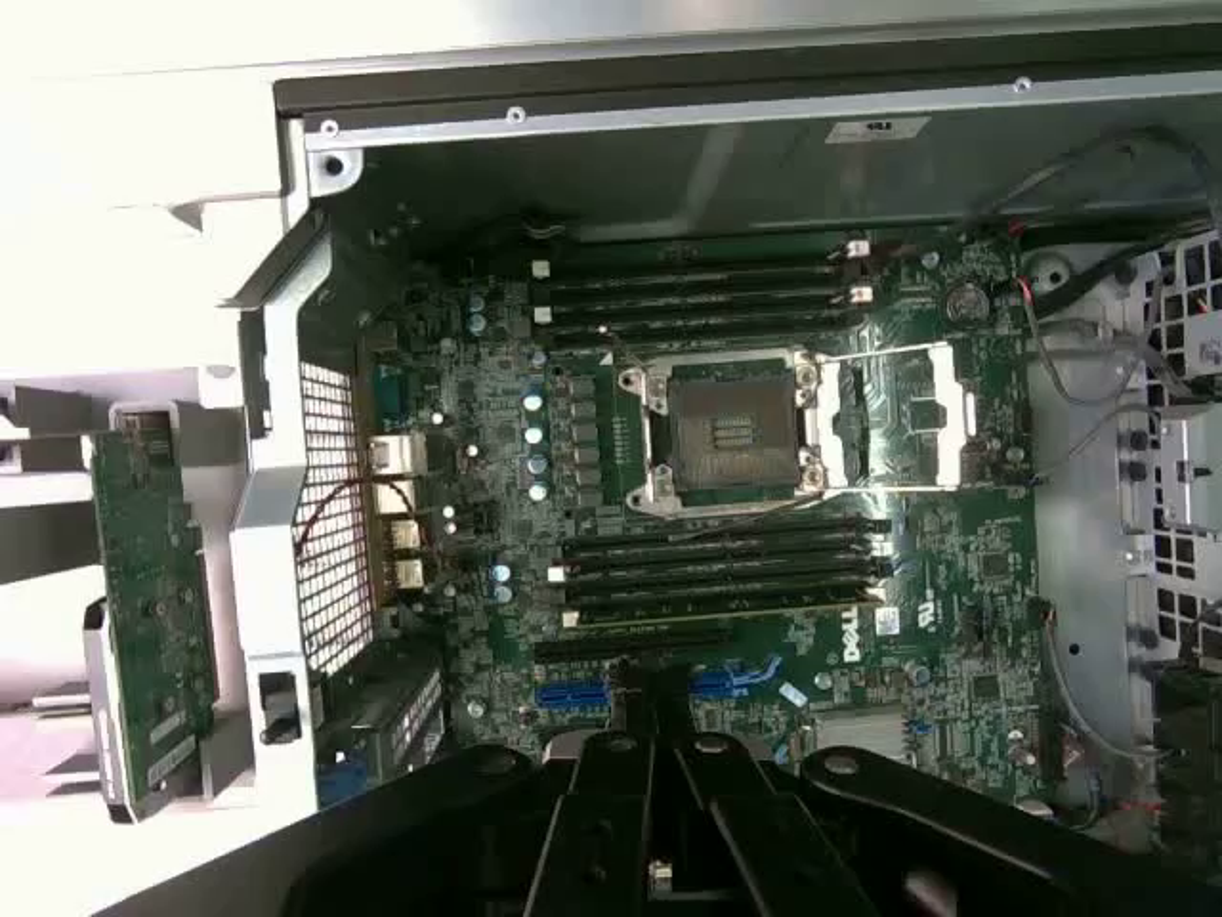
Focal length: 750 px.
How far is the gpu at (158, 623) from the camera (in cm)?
32.8
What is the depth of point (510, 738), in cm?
35.5
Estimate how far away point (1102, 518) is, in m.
0.37
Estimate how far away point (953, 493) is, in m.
0.36
